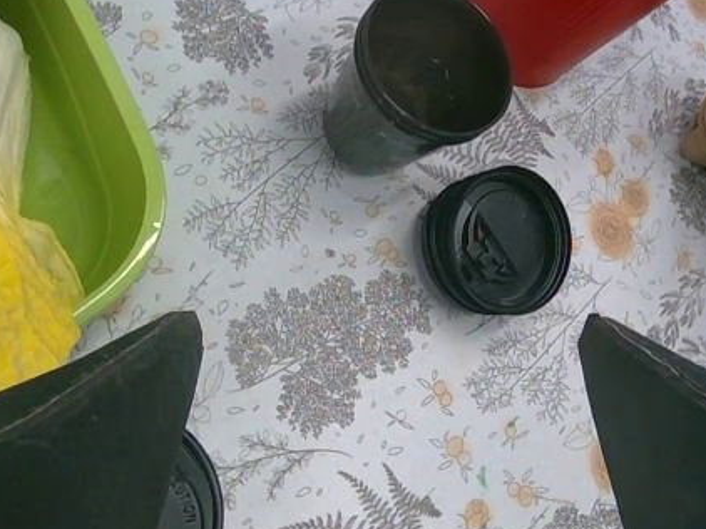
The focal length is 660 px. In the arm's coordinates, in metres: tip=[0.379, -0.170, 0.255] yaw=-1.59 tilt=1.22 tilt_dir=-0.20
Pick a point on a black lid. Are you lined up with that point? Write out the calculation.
Black lid: at (497, 226)
Spot straight below the gripper: (203, 401)
Gap right in the picture ~ 0.164 m
Gap up in the picture ~ 0.112 m
Picture right, in the arm's axes = (cos(yaw), sin(yaw)) = (cos(-1.59), sin(-1.59)) = (-0.019, -1.000)
Picture up, in the arm's axes = (-sin(yaw), cos(yaw)) = (1.000, -0.019)
Move = gap right * picture right + gap up * picture up = 0.164 * (-0.019, -1.000) + 0.112 * (1.000, -0.019) = (0.109, -0.166) m
Goal = tip + move = (0.379, -0.170) + (0.109, -0.166) = (0.488, -0.336) m
Distance to move = sqrt(0.109**2 + (-0.166)**2) = 0.199 m
Lined up (within 0.02 m)? 0.199 >= 0.02, so no
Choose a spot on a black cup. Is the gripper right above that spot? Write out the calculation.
Black cup: at (422, 86)
Spot straight below the gripper: (203, 401)
Gap right in the picture ~ 0.106 m
Gap up in the picture ~ 0.193 m
Picture right, in the arm's axes = (cos(yaw), sin(yaw)) = (cos(-1.59), sin(-1.59)) = (-0.019, -1.000)
Picture up, in the arm's axes = (-sin(yaw), cos(yaw)) = (1.000, -0.019)
Move = gap right * picture right + gap up * picture up = 0.106 * (-0.019, -1.000) + 0.193 * (1.000, -0.019) = (0.191, -0.110) m
Goal = tip + move = (0.379, -0.170) + (0.191, -0.110) = (0.570, -0.280) m
Distance to move = sqrt(0.191**2 + (-0.110)**2) = 0.220 m
Lined up (within 0.02 m)? 0.220 >= 0.02, so no
